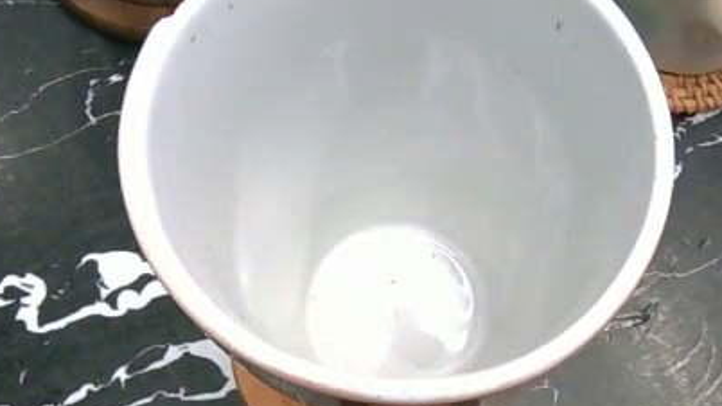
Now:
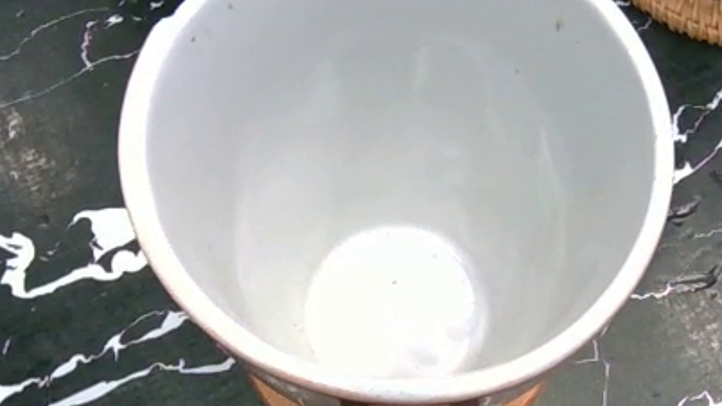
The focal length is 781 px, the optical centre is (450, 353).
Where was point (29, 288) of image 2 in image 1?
[42, 323]
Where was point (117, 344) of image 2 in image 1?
[123, 374]
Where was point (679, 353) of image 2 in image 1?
[618, 380]
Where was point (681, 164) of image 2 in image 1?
hidden
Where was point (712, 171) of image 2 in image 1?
hidden
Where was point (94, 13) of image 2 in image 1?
[96, 72]
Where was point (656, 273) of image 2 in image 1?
hidden
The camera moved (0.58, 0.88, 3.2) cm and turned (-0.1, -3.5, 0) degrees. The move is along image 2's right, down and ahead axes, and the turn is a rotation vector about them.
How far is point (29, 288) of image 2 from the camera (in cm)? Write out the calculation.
In image 1: (42, 323)
Lens distortion: small
With the camera's turn undone = (42, 323) rotated by (0.1, 3.5, 0) degrees = (101, 323)
Parallax in x = 101 - 29 = 72 px
Pixels from centre = 101 - 450 = -349 px
Depth = (focal length × move right - pixels from centre × move ahead) / parallax = (781 × 0.58 - (-349) × 3.2) / 72 = (452.98 - (-1116.8)) / 72 = 1569.78 / 72 = 21.8 cm
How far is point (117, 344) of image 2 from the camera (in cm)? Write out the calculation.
In image 1: (123, 374)
Lens distortion: small
With the camera's turn undone = (123, 374) rotated by (0.1, 3.5, 0) degrees = (178, 372)
Parallax in x = 178 - 117 = 61 px
Pixels from centre = 178 - 450 = -272 px
Depth = (focal length × move right - pixels from centre × move ahead) / parallax = (781 × 0.58 - (-272) × 3.2) / 61 = (452.98 - (-870.4)) / 61 = 1323.38 / 61 = 21.7 cm
